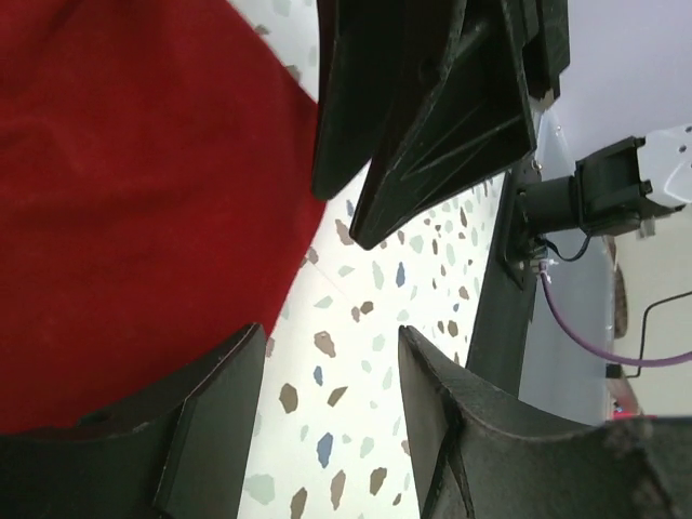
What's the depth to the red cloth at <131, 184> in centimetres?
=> About 16.4 cm.
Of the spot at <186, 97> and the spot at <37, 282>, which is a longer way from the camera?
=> The spot at <186, 97>.
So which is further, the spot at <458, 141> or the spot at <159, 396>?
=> The spot at <458, 141>.
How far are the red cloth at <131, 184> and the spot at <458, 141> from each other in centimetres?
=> About 12.7 cm.
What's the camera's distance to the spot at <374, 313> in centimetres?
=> About 29.0 cm.
